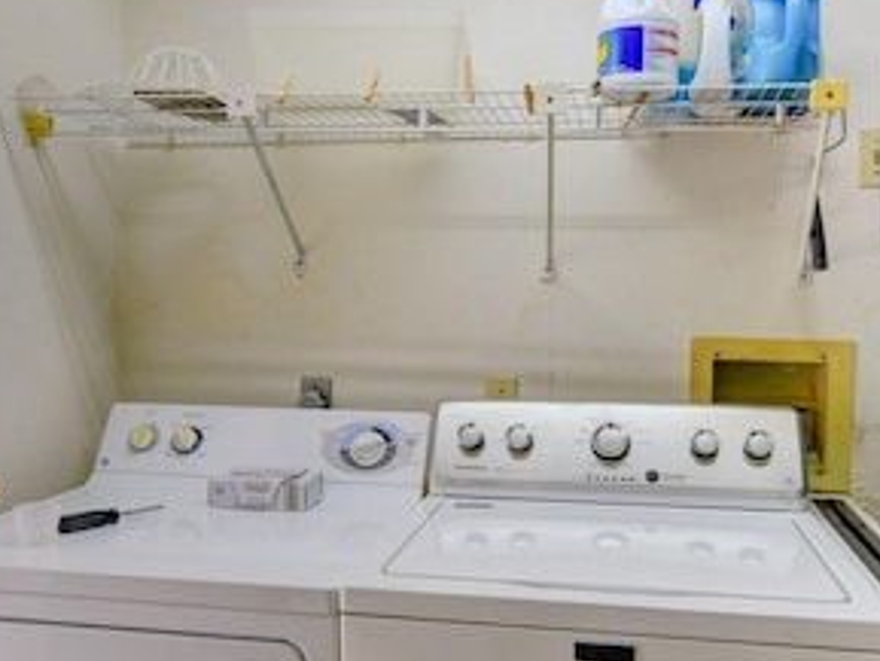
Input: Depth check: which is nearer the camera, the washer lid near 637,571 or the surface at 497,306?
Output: the washer lid near 637,571
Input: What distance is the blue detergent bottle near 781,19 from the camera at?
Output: 1.92 m
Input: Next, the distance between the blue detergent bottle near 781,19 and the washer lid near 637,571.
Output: 0.93 m
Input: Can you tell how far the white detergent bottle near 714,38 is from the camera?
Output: 1.92 m
